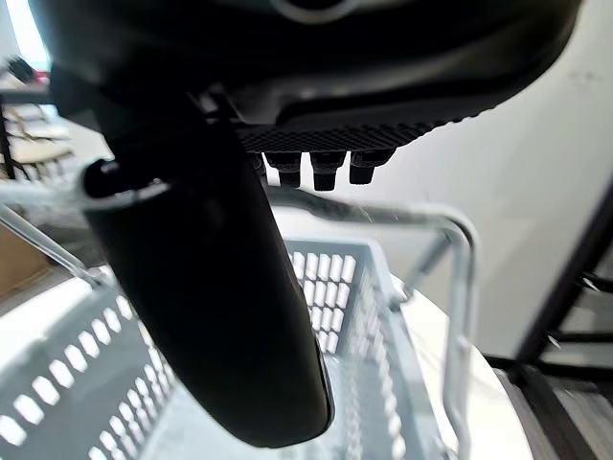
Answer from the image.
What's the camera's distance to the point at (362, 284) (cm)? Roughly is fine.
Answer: It's roughly 34 centimeters from the lens.
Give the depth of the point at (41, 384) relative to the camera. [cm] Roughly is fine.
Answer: Maybe 20 centimeters.
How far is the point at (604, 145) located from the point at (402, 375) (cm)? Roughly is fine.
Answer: It's about 71 centimeters.
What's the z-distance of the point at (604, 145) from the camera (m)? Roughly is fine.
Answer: 0.57 meters from the camera.
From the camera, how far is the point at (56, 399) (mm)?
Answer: The point at (56, 399) sits about 210 millimeters away.
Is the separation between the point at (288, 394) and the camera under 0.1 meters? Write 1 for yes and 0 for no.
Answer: 1
